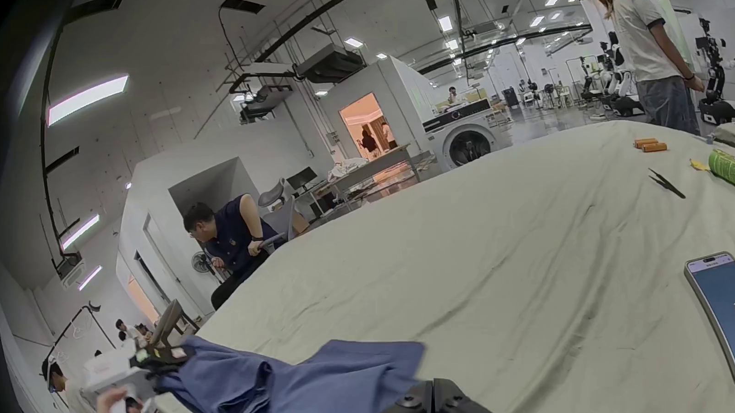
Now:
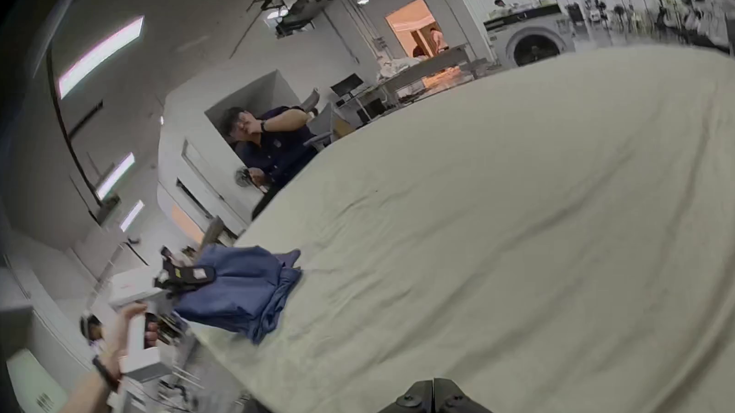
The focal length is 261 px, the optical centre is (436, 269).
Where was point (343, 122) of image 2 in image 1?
[299, 216]
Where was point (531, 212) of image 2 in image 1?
[431, 315]
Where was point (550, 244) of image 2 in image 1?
[440, 336]
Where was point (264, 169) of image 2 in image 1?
[223, 260]
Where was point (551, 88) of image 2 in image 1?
[466, 198]
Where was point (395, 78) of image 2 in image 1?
[345, 178]
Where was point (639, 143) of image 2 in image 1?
[518, 246]
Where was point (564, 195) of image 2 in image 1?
[454, 300]
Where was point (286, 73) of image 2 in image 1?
[246, 161]
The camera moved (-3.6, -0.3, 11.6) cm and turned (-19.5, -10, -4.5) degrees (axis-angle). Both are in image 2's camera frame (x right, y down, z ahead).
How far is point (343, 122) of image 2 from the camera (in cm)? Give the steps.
Same point in image 1: (299, 216)
Lens distortion: too large to triangulate
Depth ≈ 512.6 cm
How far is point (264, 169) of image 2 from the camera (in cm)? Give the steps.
Same point in image 1: (223, 260)
Lens distortion: too large to triangulate
Depth ≈ 144.9 cm
